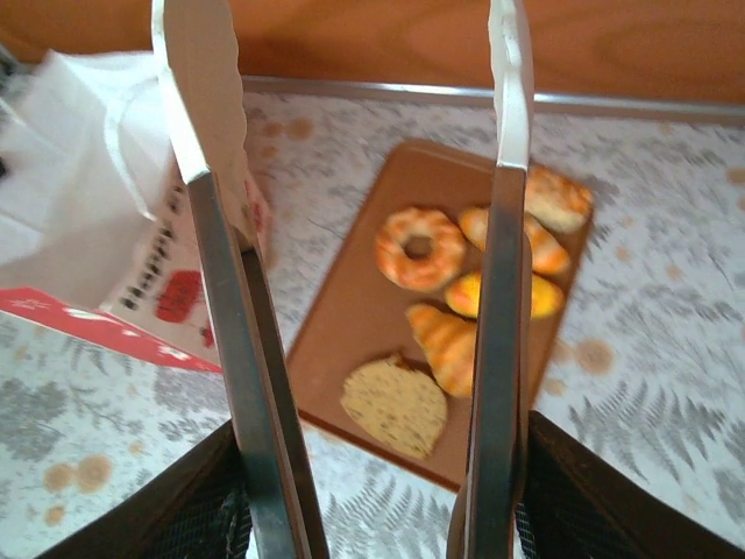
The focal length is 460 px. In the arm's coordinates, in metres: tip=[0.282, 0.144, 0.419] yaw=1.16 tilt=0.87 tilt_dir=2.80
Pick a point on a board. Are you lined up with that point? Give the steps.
Board: at (350, 315)
Going straight down, the gripper lands at: (416, 467)
Offset right in the image ~ -0.069 m
Offset up in the image ~ 0.166 m
Image right, in the arm's axes = (cos(yaw), sin(yaw)) = (cos(1.16), sin(1.16)) = (0.399, 0.917)
Image up, in the arm's axes = (-sin(yaw), cos(yaw)) = (-0.917, 0.399)
Move = offset right * image right + offset up * image up = -0.069 * (0.399, 0.917) + 0.166 * (-0.917, 0.399) = (-0.180, 0.003) m
Target = tip + move = (0.282, 0.144) + (-0.180, 0.003) = (0.102, 0.147) m
Distance to move = sqrt((-0.180)**2 + 0.003**2) = 0.180 m
Lined up (within 0.02 m)? 0.180 >= 0.02, so no
